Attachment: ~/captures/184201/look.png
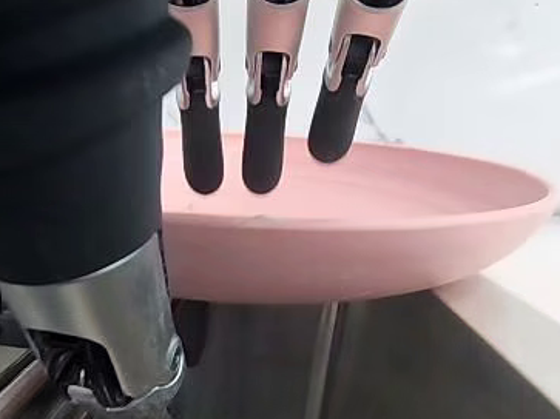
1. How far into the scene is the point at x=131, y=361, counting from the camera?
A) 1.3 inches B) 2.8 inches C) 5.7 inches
B
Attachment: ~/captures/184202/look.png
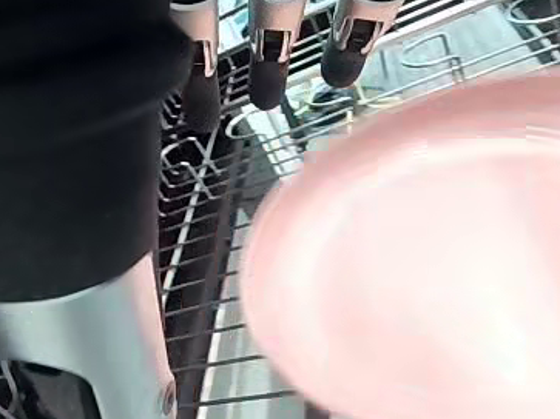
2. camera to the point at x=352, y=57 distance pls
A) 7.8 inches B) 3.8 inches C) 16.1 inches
A
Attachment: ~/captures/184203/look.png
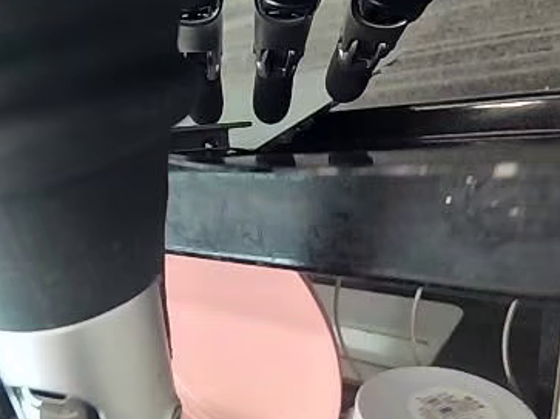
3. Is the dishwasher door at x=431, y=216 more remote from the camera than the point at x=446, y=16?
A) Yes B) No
B
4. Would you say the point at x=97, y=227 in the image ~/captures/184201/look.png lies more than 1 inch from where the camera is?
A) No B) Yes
B
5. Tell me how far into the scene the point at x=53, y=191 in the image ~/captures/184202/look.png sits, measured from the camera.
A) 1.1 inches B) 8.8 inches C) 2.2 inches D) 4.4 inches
C
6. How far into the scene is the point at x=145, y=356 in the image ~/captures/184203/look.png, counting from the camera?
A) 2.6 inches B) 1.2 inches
A
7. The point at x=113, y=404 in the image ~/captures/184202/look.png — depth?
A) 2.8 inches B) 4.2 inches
A
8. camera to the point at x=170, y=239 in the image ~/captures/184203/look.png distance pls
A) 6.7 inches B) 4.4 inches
B
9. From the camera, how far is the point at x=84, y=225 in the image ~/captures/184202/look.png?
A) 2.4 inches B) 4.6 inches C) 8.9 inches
A
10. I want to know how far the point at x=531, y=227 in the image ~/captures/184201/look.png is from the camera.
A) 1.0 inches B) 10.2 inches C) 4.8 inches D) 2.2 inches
C
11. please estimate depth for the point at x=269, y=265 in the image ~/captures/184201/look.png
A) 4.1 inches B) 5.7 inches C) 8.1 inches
A
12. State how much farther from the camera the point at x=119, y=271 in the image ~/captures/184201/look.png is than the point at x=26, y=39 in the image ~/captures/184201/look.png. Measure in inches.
0.9 inches.
